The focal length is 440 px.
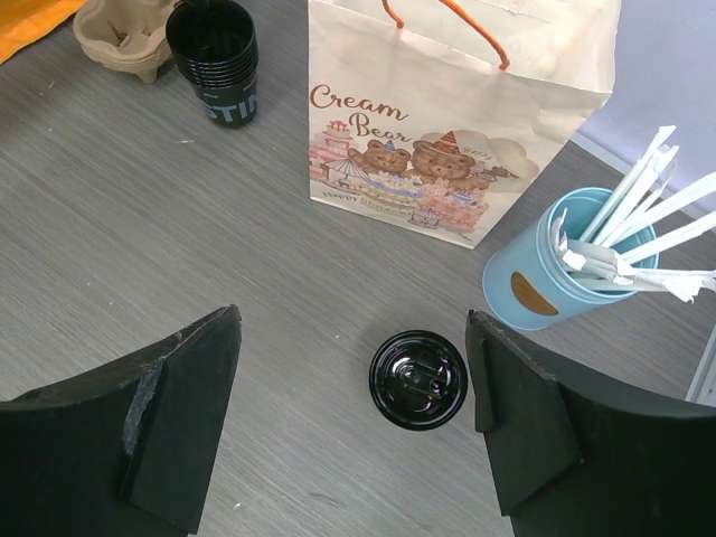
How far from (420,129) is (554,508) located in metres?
0.33

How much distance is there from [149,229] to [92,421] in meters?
0.49

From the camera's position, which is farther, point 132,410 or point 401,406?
point 401,406

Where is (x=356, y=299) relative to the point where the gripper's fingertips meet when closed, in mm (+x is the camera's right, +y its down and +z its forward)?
(-1, 18, 356)

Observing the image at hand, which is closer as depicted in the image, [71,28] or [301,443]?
[301,443]

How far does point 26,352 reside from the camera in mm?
451

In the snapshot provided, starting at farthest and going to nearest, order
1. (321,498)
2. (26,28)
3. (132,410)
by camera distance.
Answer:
(26,28) > (321,498) > (132,410)

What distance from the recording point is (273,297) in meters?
0.50

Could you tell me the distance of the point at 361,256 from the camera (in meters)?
0.52

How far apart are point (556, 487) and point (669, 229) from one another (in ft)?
2.07

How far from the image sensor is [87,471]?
6.7 centimetres

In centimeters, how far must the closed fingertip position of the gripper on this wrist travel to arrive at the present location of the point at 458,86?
22.8

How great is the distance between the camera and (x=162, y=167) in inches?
20.94

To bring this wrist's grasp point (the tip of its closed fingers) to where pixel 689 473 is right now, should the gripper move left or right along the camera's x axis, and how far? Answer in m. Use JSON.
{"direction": "right", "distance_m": 0.043}

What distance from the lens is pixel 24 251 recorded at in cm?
48.3

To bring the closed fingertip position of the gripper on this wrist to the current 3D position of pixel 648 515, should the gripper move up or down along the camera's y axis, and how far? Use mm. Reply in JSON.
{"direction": "down", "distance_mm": 17}

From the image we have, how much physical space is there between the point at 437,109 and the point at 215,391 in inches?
11.18

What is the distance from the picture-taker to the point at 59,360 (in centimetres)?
45.2

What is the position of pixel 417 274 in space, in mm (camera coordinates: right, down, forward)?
(69, 8, 522)

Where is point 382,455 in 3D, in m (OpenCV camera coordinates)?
(0.023, 0.196, 0.456)

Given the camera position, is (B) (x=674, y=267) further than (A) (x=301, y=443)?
Yes

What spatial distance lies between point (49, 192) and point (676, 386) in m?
0.77

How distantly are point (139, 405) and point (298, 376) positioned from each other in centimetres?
40.2

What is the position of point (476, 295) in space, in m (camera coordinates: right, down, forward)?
(0.138, 0.033, 0.522)

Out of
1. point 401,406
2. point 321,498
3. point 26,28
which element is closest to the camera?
point 401,406

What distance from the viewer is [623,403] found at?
0.07 meters

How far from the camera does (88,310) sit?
47.1 centimetres
